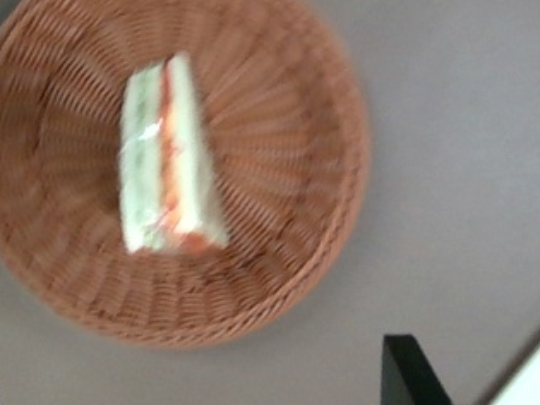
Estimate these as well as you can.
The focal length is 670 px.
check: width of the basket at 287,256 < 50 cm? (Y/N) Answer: Y
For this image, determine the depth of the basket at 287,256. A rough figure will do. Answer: 20 in
